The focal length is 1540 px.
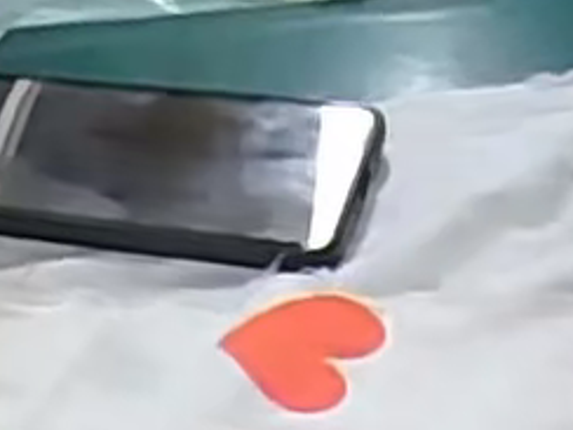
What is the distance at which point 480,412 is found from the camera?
0.405 metres

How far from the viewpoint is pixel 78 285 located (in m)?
0.464

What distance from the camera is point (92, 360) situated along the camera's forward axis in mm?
434

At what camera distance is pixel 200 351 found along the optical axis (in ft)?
1.425

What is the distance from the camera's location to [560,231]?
18.35 inches

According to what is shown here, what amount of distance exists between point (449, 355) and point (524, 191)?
7.6 cm

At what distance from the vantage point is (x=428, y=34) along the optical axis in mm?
579

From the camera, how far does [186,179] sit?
486 mm

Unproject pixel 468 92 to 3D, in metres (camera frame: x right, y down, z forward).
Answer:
(0.061, -0.042, 0.533)

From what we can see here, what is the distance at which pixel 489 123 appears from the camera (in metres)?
0.519

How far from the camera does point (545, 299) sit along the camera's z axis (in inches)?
17.14

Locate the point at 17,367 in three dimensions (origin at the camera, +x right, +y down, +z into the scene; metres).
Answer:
(-0.077, 0.044, 0.436)

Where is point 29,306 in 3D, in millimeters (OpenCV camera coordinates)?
(-77, 27, 456)
